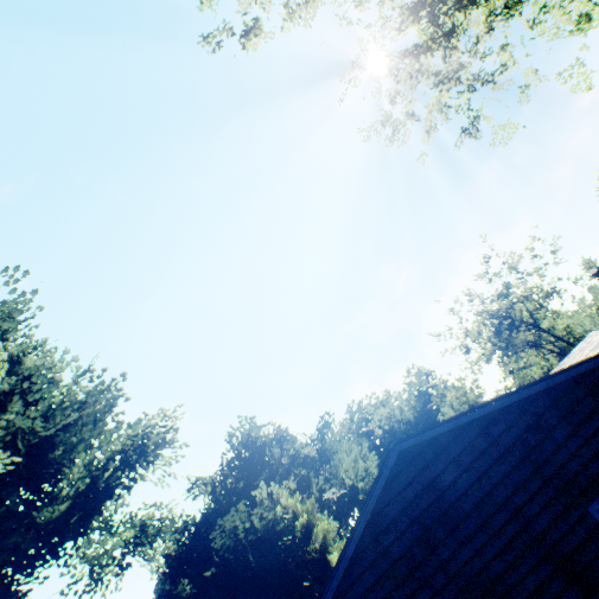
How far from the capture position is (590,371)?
8183 mm

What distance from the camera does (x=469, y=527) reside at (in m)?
8.20

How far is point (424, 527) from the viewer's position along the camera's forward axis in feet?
28.1

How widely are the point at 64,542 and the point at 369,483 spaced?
3031 cm

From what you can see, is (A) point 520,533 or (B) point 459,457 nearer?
(A) point 520,533

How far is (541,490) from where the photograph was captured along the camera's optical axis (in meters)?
7.87

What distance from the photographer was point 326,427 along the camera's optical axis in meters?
55.8

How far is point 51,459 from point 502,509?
26.8 m

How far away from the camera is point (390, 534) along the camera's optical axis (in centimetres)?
879

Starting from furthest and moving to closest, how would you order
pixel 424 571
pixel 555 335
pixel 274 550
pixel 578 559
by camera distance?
pixel 555 335 → pixel 274 550 → pixel 424 571 → pixel 578 559

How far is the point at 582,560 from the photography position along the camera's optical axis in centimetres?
725

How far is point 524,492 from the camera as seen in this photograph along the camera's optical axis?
7.98 meters

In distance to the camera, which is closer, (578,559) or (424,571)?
(578,559)

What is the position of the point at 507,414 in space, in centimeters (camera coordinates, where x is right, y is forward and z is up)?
(471, 860, -256)

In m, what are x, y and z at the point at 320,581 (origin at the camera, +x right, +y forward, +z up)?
(1.86, 32.55, -22.68)

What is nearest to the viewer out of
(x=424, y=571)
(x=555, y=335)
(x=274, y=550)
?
(x=424, y=571)

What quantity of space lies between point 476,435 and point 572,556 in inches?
98.2

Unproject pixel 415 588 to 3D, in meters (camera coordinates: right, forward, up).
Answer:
(2.44, 8.24, -5.94)

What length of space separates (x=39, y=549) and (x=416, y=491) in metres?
28.4

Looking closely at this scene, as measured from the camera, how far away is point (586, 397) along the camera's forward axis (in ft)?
26.4

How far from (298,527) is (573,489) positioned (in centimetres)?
3089

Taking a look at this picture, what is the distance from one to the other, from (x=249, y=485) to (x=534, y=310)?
40.3 m
